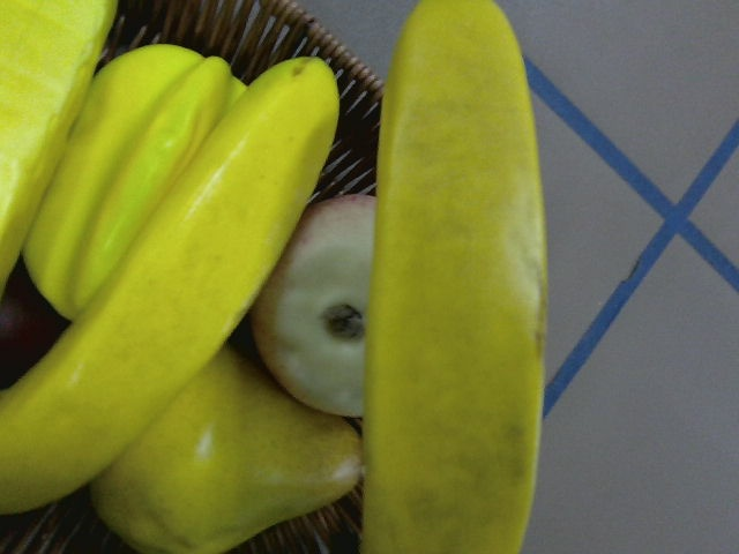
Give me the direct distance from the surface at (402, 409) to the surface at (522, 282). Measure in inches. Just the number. 1.3
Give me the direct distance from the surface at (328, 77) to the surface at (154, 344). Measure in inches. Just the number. 4.1
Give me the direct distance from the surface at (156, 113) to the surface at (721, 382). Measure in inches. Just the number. 12.8
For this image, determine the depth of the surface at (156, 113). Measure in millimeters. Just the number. 165
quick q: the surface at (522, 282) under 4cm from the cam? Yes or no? No.
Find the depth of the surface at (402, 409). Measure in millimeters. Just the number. 104
